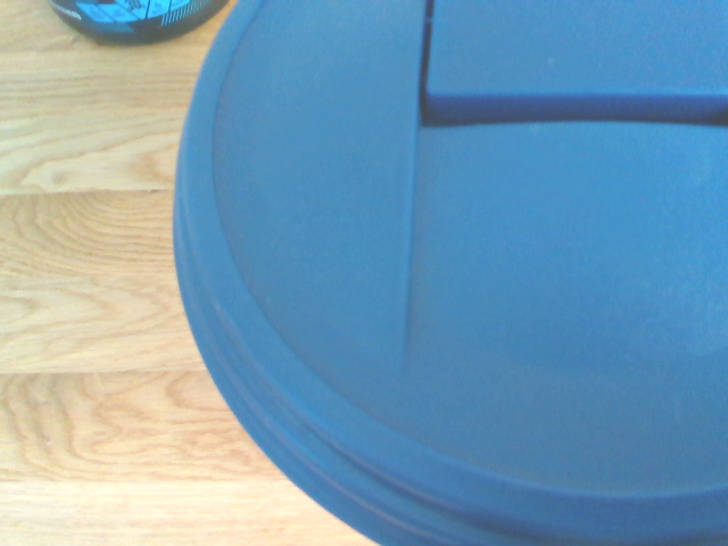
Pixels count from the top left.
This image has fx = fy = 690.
**Question:** Along the viewing direction, how far away is the surface at (127, 302)? [centimetres]
**Answer:** The z-distance from the camera to the surface at (127, 302) is 35.7 cm.

**Question:** Along the viewing direction, how far away is the surface at (6, 504)? [centimetres]
**Answer:** The z-distance from the camera to the surface at (6, 504) is 32.2 cm.

**Question:** Along the viewing direction, how far away is the surface at (154, 123)? [centimetres]
**Answer:** The z-distance from the camera to the surface at (154, 123) is 40.5 cm.

**Question:** Along the viewing direction, how far away is the surface at (82, 446)? [centimetres]
**Answer:** The z-distance from the camera to the surface at (82, 446) is 32.8 cm.

**Question:** Along the viewing direction, how far away is the surface at (181, 414)? [centimetres]
**Answer:** The z-distance from the camera to the surface at (181, 414) is 33.0 cm.

**Question:** Along the viewing direction, how far away is the surface at (67, 133)? [centimetres]
**Answer:** The z-distance from the camera to the surface at (67, 133) is 40.5 cm.

**Question:** Along the viewing direction, how far away is the surface at (101, 50)? [centimetres]
**Answer:** The camera is separated from the surface at (101, 50) by 43.0 cm.

**Question:** From the surface at (127, 302), how far is the surface at (82, 446)? [centimetres]
**Answer:** Between the surface at (127, 302) and the surface at (82, 446), the distance is 7.4 cm.

